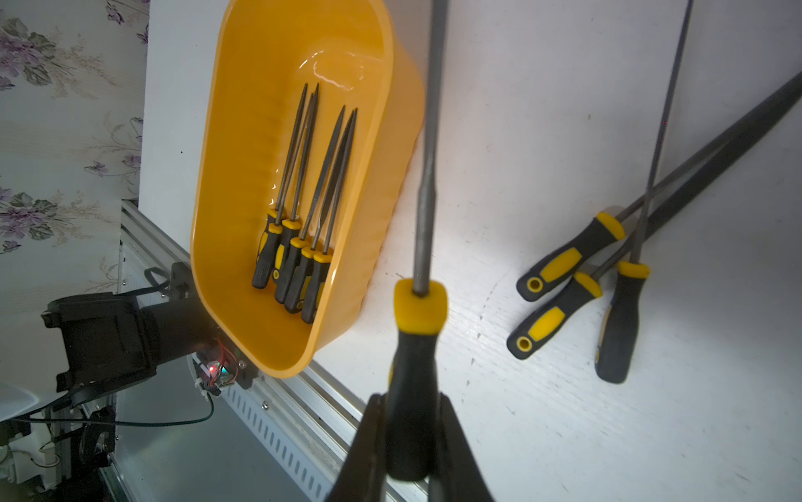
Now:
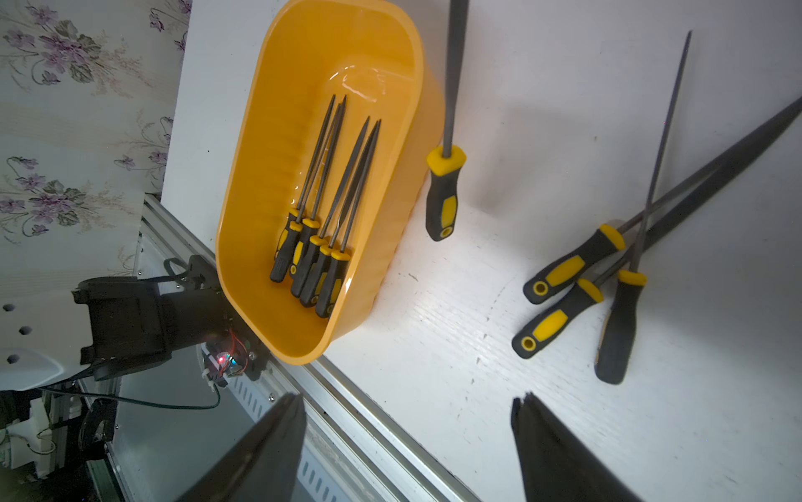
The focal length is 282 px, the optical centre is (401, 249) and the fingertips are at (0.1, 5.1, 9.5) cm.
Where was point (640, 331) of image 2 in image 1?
[643, 326]
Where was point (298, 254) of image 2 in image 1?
[280, 258]
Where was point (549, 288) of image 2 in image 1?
[543, 284]
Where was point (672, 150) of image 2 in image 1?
[674, 126]
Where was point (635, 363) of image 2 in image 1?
[639, 359]
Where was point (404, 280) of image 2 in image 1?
[392, 280]
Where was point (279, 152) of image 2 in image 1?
[252, 149]
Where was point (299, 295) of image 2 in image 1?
[283, 301]
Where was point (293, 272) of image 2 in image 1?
[276, 277]
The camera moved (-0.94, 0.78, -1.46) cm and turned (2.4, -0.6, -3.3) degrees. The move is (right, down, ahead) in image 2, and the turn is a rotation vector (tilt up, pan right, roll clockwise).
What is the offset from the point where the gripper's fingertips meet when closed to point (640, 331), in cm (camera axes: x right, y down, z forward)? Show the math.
Match in image 1: (643, 326)
Lens distortion: small
Corrected for the turn = (643, 326) rotated by (-2.4, 0.6, 3.3) degrees = (646, 354)
Parallax in y = 354 - 331 = 23 px
Pixels from centre = 354 - 249 = 105 px
Depth = (focal length * move down - pixels from centre * move ahead) / parallax = (282 * 0.78 - 105 * (-1.46)) / 23 = (219.96 - (-153.3)) / 23 = 373.26 / 23 = 16.2 cm
Right of the camera: about 13.7 cm
Down from the camera: about 4.4 cm
Offset = (right, down, depth) - fingertips = (13.7, 4.4, 16.2) - (0.1, 5.1, 9.5) = (13.6, -0.7, 6.7) cm
Between the fingers? no
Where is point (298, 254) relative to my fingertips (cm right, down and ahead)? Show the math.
Match in image 1: (280, 258)
Lens distortion: small
Corrected for the turn = (280, 258) rotated by (-2.4, 0.6, 3.3) degrees = (283, 263)
Parallax in x = 283 - 298 = -15 px
Pixels from centre = 283 - 401 = -118 px
Depth = (focal length * move right - pixels from centre * move ahead) / parallax = (282 * (-0.94) - (-118) * (-1.46)) / (-15) = (-265.08 - 172.28) / (-15) = -437.36 / (-15) = 29.2 cm
Right of the camera = (x - centre x) * depth / focal length = (298 - 401) * 29.2 / 282 = -10.7 cm
Down from the camera = (y - centre y) * depth / focal length = (254 - 249) * 29.2 / 282 = 0.5 cm
Offset = (right, down, depth) - fingertips = (-10.7, 0.5, 29.2) - (0.1, 5.1, 9.5) = (-10.8, -4.6, 19.7) cm
Between the fingers? no
